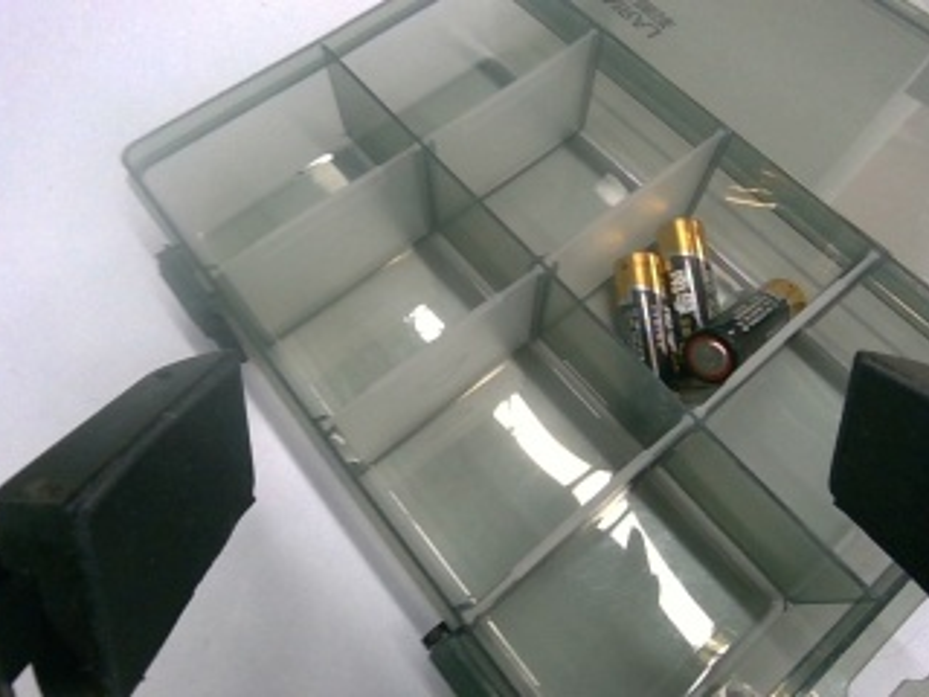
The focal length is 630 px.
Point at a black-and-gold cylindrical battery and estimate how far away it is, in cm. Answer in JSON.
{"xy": [680, 236], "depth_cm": 18.1}
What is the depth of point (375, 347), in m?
0.18
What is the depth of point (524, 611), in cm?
15.6
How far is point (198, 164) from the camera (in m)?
0.18
